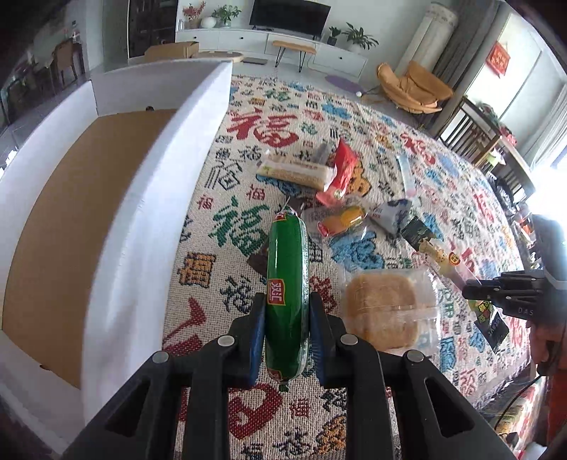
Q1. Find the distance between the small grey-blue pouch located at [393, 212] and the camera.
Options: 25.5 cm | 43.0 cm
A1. 25.5 cm

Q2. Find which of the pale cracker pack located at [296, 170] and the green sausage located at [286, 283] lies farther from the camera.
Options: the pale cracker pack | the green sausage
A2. the pale cracker pack

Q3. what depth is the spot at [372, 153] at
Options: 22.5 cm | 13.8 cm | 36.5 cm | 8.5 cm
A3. 36.5 cm

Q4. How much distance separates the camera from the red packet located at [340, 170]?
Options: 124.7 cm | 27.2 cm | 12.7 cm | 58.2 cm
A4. 27.2 cm

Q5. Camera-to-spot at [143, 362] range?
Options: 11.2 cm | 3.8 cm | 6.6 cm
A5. 11.2 cm

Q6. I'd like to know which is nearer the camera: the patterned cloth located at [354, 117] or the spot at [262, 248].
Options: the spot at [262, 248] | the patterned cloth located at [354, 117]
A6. the spot at [262, 248]

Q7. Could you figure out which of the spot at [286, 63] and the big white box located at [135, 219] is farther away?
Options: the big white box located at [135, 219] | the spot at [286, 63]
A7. the spot at [286, 63]

